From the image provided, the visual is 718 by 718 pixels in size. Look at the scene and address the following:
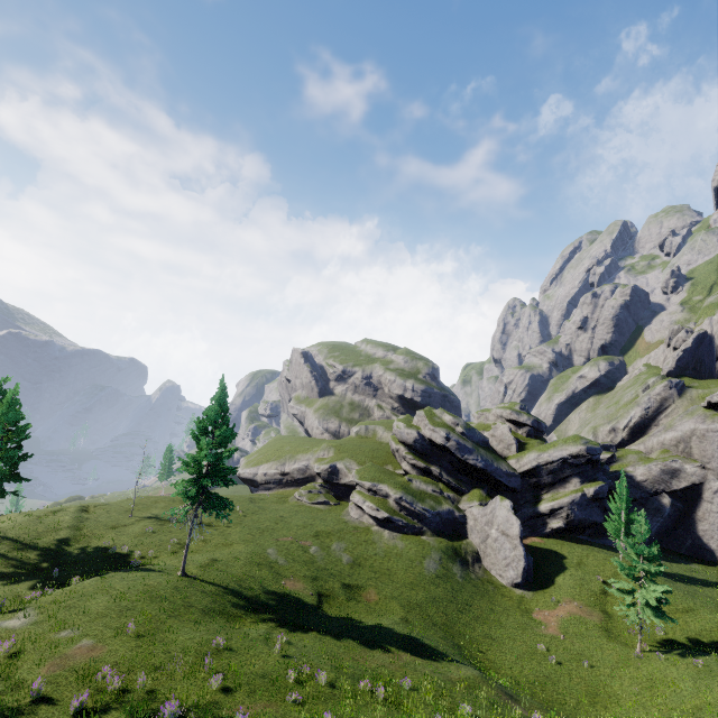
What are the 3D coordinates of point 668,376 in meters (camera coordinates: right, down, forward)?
(58.06, 3.27, 67.44)

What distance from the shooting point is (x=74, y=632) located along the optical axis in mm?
19141

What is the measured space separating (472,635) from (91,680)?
2863 cm

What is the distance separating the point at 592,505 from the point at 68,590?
5533 cm

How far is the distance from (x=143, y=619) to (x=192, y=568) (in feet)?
27.5

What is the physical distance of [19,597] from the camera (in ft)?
80.0

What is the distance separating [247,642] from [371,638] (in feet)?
29.9

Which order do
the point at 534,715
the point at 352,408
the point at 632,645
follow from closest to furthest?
the point at 534,715, the point at 632,645, the point at 352,408

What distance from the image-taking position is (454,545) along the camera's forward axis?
4353 centimetres

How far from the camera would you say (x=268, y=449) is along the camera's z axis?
6550cm

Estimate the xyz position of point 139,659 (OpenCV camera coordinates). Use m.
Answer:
(-10.95, 14.98, 17.92)

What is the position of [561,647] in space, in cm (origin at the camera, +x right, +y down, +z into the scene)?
(1729, 2467, 3066)

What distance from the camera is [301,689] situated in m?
18.0

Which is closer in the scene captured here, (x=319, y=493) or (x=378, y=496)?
(x=378, y=496)

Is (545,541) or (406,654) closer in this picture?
(406,654)

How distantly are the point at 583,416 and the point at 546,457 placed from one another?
3554cm

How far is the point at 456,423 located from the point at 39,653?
46100 mm

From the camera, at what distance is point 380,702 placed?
18203 millimetres

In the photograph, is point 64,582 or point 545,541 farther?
point 545,541

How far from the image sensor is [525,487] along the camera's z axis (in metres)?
50.7

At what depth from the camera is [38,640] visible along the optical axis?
18.3m

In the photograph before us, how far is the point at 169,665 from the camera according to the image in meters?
17.9

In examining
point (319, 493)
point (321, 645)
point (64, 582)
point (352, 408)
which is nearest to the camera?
point (321, 645)
